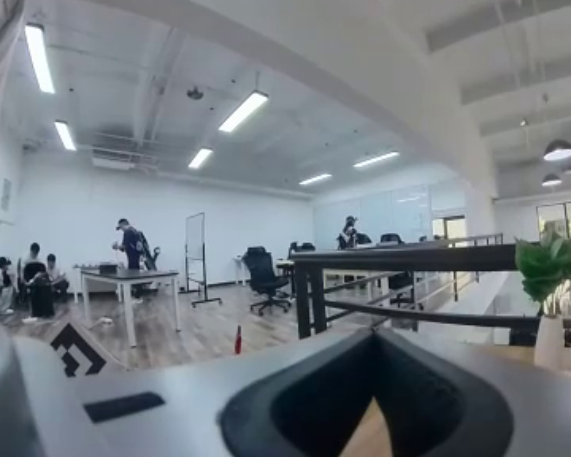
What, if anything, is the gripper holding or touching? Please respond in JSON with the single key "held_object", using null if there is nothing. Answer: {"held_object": null}
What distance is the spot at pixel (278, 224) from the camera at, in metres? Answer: 6.82m
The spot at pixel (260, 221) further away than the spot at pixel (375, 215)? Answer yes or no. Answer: yes
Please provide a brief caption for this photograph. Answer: Wide-angle view of a white-walled office
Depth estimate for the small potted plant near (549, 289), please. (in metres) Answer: 0.22m
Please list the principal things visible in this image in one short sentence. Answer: The image shows several people, tables, office chairs, a wheeled board, a dark railing, ceiling lights and a green plant in a white vase.
